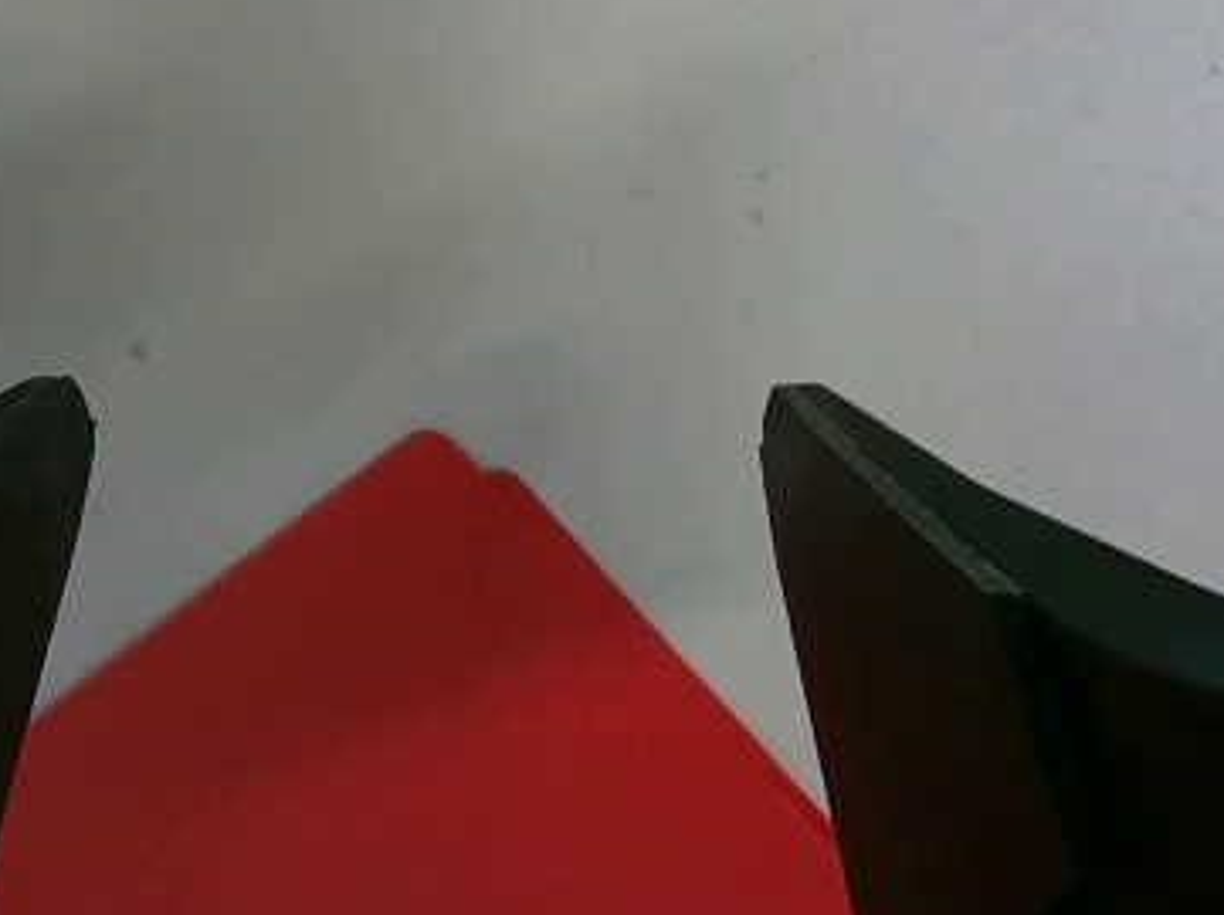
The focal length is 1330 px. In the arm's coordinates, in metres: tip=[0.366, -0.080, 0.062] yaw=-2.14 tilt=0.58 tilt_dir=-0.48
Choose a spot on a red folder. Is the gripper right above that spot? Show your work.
Red folder: pixel (408, 801)
Where the gripper would land: (459, 247)
Offset right in the picture ~ -0.011 m
Offset up in the picture ~ -0.108 m
Picture right, in the arm's axes = (cos(yaw), sin(yaw)) = (cos(-2.14), sin(-2.14)) = (-0.539, -0.842)
Picture up, in the arm's axes = (-sin(yaw), cos(yaw)) = (0.842, -0.539)
Move = offset right * picture right + offset up * picture up = -0.011 * (-0.539, -0.842) + (-0.108) * (0.842, -0.539) = (-0.085, 0.067) m
Goal = tip + move = (0.366, -0.080) + (-0.085, 0.067) = (0.281, -0.013) m
Distance to move = sqrt((-0.085)**2 + 0.067**2) = 0.108 m
Lined up (within 0.02 m)? 0.108 >= 0.02, so no
